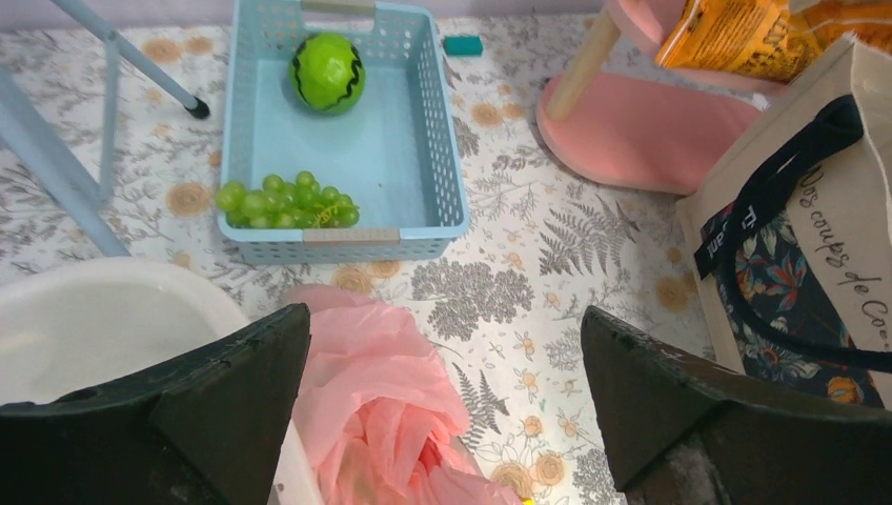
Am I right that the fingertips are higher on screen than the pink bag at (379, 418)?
yes
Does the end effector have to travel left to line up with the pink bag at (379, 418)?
yes
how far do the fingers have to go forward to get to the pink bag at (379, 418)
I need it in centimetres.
0.6 centimetres
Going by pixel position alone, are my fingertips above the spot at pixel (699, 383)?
yes
